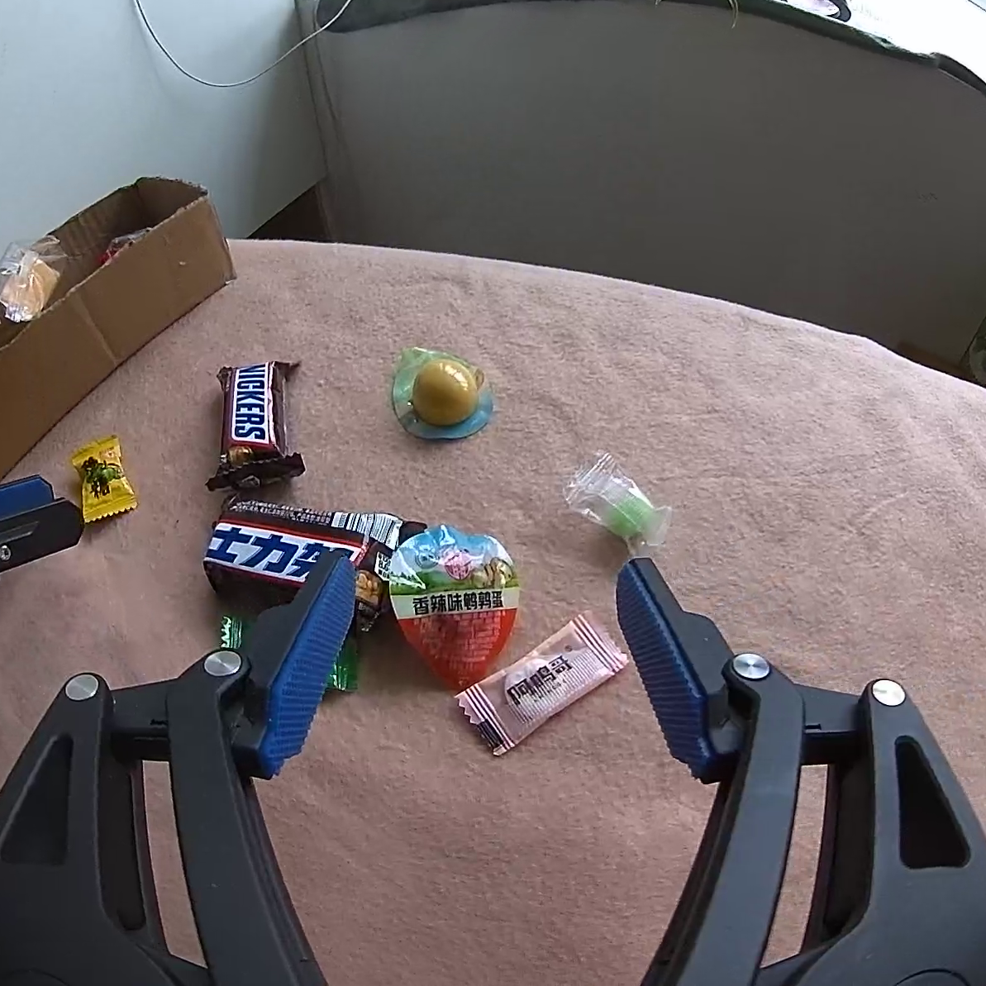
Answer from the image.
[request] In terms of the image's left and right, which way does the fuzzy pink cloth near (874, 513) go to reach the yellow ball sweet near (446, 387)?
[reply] left
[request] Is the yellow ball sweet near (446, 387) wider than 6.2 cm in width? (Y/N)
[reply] N
